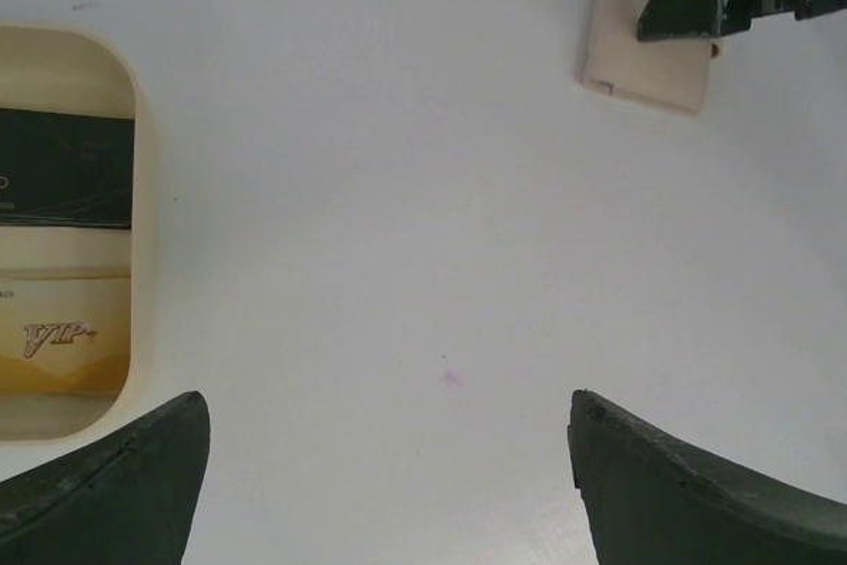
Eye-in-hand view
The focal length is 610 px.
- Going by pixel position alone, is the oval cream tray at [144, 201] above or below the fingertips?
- above
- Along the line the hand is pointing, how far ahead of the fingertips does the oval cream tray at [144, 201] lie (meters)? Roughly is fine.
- about 0.16 meters
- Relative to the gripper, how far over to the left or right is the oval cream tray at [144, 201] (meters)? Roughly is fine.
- left by 0.12 meters
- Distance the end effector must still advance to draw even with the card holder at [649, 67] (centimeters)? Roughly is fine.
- about 27 centimeters
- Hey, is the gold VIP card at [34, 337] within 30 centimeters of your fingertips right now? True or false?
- true
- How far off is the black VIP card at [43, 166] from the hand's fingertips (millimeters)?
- about 251 millimeters
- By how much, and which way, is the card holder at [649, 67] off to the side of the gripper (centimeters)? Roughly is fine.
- right by 16 centimeters
